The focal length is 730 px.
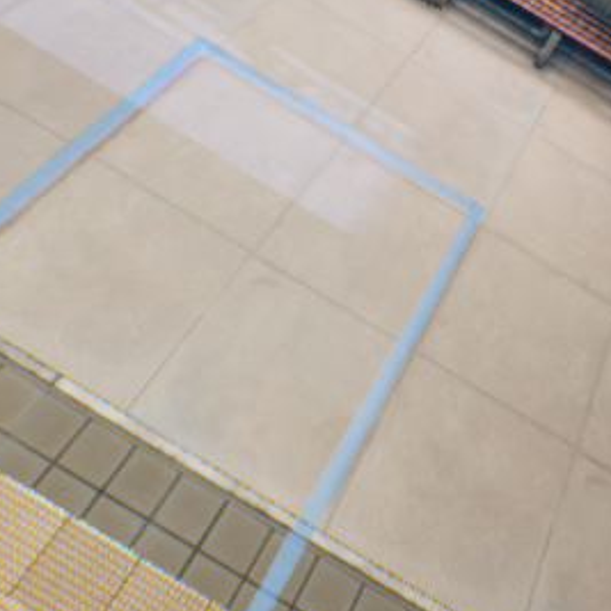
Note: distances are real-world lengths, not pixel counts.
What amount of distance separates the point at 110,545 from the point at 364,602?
161cm

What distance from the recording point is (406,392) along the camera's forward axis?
5.72 m

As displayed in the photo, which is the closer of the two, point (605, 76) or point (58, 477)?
point (58, 477)

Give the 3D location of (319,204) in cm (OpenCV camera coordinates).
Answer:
(15, -90, 635)

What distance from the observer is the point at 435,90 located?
23.9 feet

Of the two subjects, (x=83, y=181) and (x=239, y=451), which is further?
(x=83, y=181)

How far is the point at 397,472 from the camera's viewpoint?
544 cm

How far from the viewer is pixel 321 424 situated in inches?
216

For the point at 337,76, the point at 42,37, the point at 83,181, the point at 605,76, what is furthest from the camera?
the point at 605,76

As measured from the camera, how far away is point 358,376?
571 cm

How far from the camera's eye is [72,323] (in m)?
5.50

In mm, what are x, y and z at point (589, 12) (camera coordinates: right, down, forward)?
(3206, -3322, 7507)

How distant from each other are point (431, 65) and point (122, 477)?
4.93 metres

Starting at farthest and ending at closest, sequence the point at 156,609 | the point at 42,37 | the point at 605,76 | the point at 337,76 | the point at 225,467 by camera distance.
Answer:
the point at 605,76 → the point at 337,76 → the point at 42,37 → the point at 225,467 → the point at 156,609

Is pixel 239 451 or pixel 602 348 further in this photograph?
pixel 602 348

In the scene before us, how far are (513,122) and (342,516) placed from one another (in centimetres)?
436

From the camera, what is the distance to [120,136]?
20.6 ft

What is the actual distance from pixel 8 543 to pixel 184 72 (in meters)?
3.96

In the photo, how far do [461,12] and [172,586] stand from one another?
642 centimetres

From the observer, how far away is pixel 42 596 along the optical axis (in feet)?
15.7

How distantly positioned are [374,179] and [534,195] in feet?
5.43

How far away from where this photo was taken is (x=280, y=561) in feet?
16.7

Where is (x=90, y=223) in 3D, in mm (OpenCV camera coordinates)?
(-1560, -671, 5868)
